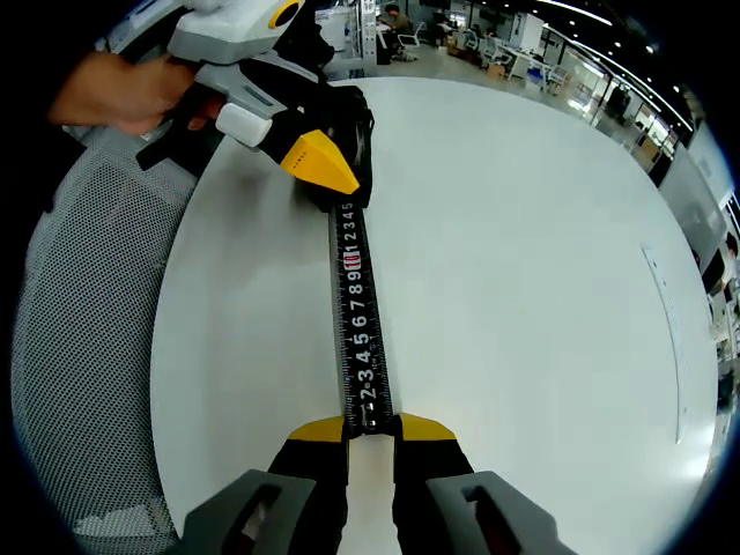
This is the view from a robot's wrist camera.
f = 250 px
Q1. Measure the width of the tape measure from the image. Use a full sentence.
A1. The breadth of the tape measure is about 0.9 inches.

